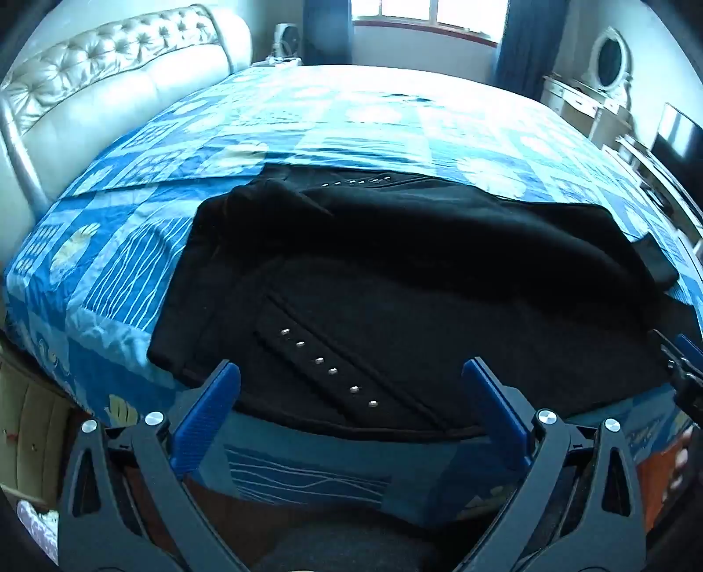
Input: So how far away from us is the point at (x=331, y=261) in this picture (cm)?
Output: 23 centimetres
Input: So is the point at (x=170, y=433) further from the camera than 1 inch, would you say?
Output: yes
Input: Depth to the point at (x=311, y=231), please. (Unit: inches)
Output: 10 inches
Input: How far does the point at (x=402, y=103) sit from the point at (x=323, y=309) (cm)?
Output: 84 centimetres
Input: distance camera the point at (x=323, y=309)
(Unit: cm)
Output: 20 centimetres
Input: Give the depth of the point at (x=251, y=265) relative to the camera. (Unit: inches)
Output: 9 inches
